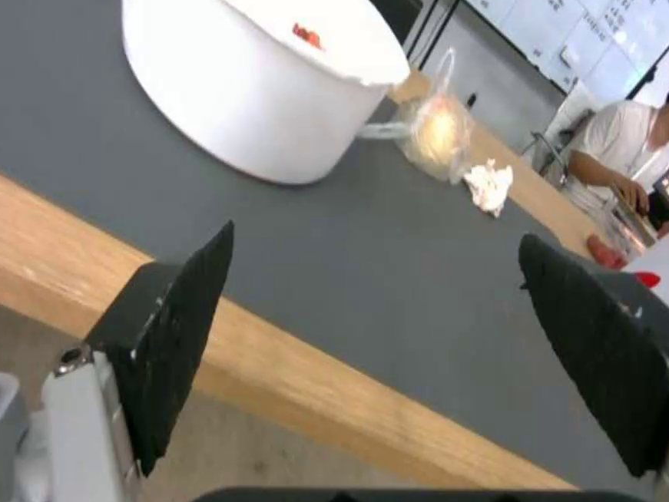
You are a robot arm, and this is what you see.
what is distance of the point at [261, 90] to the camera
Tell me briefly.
217 mm.
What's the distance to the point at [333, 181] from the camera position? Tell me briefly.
Looks like 328 mm.
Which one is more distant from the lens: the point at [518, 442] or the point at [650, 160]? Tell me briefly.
The point at [650, 160] is more distant.
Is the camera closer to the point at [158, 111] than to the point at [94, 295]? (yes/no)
No
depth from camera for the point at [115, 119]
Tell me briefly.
Looks like 228 mm.
